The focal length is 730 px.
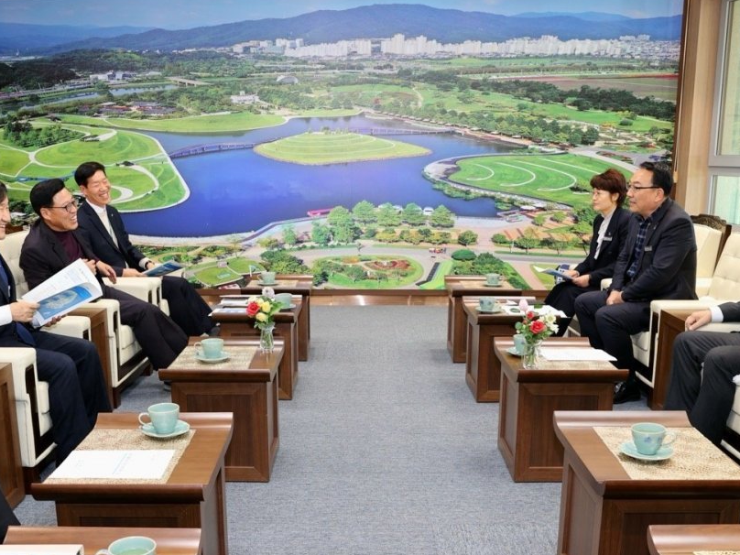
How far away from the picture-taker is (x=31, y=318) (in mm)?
3077

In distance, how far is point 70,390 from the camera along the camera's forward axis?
121 inches

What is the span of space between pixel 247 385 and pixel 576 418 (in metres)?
1.34

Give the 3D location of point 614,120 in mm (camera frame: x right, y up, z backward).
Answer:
(2238, 1432, -6777)

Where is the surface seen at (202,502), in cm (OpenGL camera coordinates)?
(-45, -60, -193)

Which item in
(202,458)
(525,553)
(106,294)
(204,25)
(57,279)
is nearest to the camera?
(202,458)

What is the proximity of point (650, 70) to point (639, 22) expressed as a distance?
1.43 ft

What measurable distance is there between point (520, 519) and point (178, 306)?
3020 millimetres

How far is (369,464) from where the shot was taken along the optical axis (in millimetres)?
3181

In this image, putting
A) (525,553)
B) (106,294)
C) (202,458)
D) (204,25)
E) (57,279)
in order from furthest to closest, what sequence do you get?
1. (204,25)
2. (106,294)
3. (57,279)
4. (525,553)
5. (202,458)

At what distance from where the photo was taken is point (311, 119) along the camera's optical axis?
6.78 meters

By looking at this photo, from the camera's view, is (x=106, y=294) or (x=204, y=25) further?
(x=204, y=25)

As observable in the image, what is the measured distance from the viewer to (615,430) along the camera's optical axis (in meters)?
2.26

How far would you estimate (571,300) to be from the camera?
4869 millimetres

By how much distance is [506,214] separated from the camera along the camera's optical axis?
22.5 feet

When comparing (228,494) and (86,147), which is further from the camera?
(86,147)

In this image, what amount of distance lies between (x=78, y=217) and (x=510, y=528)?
3.42 m

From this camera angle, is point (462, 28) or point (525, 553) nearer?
point (525, 553)

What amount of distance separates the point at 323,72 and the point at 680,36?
10.5ft

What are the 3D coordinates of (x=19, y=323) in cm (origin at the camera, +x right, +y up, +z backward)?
(-155, -21, -320)

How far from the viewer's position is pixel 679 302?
384 cm

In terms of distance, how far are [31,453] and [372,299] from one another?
4.27 metres

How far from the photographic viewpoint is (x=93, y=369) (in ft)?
11.1
